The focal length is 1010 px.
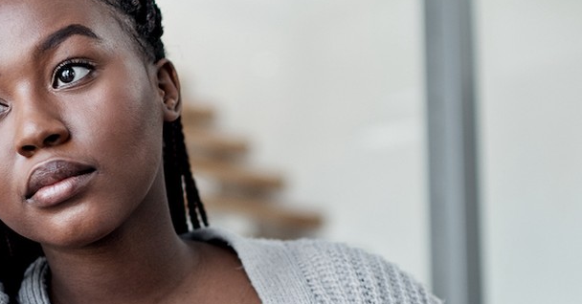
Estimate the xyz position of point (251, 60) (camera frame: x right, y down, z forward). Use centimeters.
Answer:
(-19, -45, 499)

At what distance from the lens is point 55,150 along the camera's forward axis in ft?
2.79

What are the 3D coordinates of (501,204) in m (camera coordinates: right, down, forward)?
(0.64, 0.16, 3.07)

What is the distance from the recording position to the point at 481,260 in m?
2.63

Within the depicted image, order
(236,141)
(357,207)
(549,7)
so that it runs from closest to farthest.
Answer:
1. (549,7)
2. (357,207)
3. (236,141)

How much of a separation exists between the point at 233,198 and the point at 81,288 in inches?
163

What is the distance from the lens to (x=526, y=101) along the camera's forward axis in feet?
10.7

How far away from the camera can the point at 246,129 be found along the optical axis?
17.6ft

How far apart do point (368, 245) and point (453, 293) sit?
1506 millimetres

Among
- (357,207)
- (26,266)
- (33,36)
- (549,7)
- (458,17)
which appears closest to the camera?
(33,36)

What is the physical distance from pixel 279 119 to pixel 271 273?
397 cm

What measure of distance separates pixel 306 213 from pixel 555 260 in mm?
1575

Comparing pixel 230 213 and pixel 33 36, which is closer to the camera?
pixel 33 36

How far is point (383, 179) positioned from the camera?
13.1ft

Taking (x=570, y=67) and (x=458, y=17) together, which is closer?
(x=458, y=17)

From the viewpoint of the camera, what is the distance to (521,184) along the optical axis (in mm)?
3160

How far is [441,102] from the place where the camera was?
2606 mm

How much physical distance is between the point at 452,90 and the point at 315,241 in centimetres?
158

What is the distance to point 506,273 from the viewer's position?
120 inches

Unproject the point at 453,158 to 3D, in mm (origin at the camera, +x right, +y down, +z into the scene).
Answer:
(415, 16, 2566)

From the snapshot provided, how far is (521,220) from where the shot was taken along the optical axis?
314 centimetres

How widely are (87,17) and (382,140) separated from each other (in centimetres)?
307

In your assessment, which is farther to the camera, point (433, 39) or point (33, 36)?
point (433, 39)
